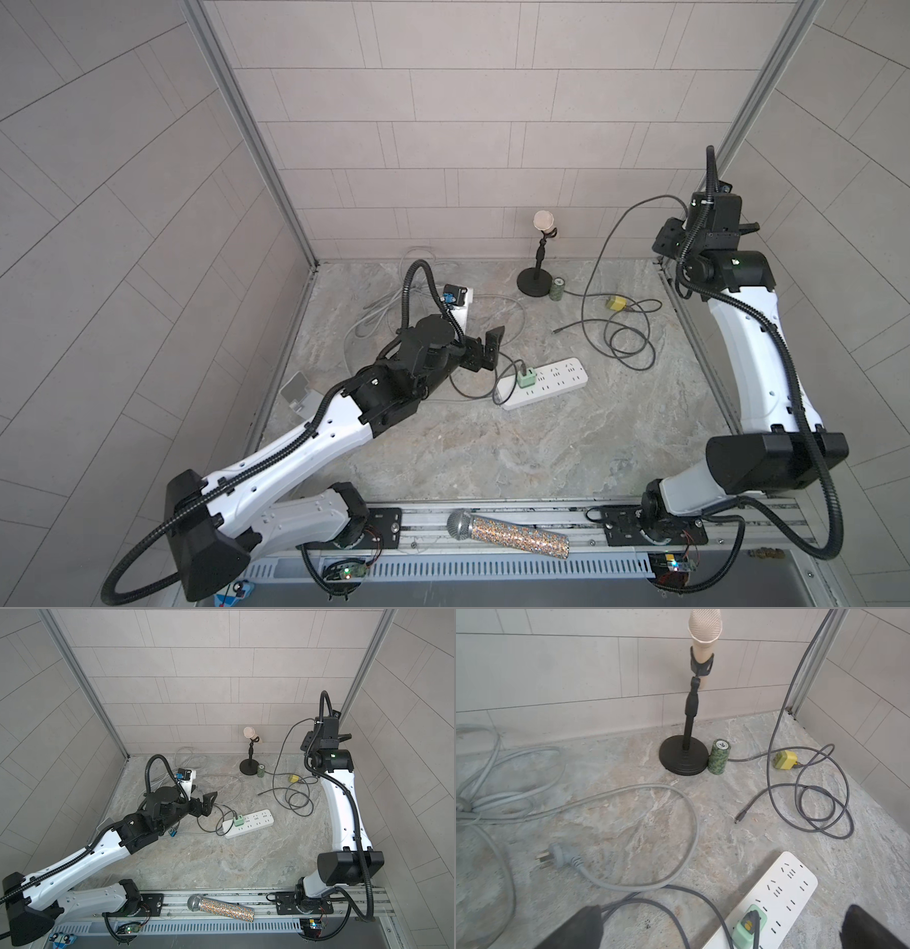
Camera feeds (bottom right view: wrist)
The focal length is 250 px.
How far is the white power strip seen at x=792, y=883 from where the picture was taken?
(a) 38 centimetres (b) 26 centimetres
(a)
Tell me how far into the scene the green charger seen at x=749, y=928 sits, measured from the camera.
(a) 41 centimetres (b) 81 centimetres (c) 29 centimetres (d) 57 centimetres
(c)
I need to know which of the surface at x=480, y=908 and the surface at x=810, y=835 is farther from the camera.
(a) the surface at x=810, y=835 (b) the surface at x=480, y=908
(a)
in the picture how much farther away the surface at x=666, y=734 is than the surface at x=696, y=805
(a) 22 centimetres (b) 7 centimetres (c) 12 centimetres (d) 4 centimetres
(c)
What's the 3D distance the surface at x=738, y=911 to the white power strip seen at x=792, y=883?
(a) 10 centimetres (b) 44 centimetres (c) 16 centimetres (d) 27 centimetres
(a)
Find the depth of the surface at x=602, y=834.
(a) 21 centimetres (b) 10 centimetres (c) 44 centimetres
(c)
